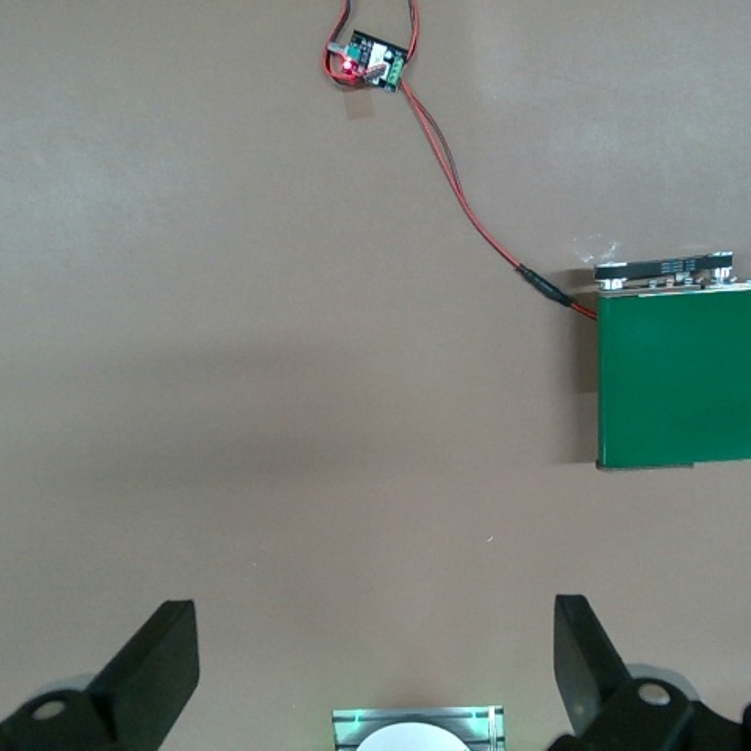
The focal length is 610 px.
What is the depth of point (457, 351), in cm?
57.8
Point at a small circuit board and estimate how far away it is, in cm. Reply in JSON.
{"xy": [376, 61], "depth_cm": 50.5}
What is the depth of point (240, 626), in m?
0.66
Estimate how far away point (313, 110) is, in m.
0.53
